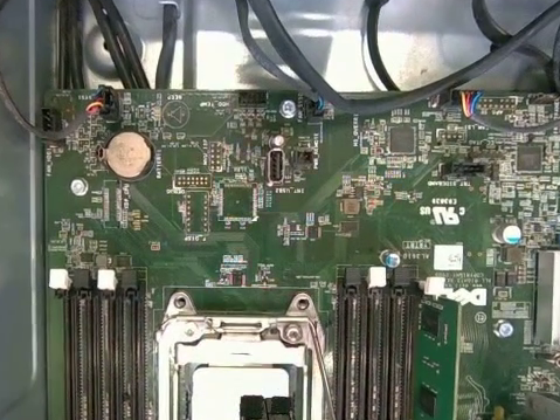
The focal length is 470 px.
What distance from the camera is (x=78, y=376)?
0.658 feet

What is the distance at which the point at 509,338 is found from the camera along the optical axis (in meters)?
0.219

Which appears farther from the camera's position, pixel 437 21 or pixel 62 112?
pixel 437 21

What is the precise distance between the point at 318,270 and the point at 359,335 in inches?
1.35

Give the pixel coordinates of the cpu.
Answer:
[233, 400]

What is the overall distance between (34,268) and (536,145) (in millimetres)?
232

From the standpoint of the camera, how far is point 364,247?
0.214 meters

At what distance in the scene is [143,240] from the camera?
0.206 m

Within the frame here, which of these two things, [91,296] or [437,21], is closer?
[91,296]

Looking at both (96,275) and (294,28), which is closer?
(96,275)

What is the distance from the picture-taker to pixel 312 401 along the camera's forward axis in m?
0.209

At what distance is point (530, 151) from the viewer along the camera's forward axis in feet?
0.721

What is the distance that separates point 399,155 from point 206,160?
8.7 cm

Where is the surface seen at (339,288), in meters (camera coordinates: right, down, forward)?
(0.027, 0.035, 0.211)

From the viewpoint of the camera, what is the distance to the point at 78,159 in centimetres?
20.5

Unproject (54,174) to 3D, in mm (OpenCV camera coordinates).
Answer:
(-103, -16, 204)

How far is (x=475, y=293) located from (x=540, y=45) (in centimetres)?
11.7

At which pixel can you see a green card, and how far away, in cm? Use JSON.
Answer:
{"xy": [436, 377], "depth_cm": 19.2}

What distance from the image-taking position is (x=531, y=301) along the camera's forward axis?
0.220m
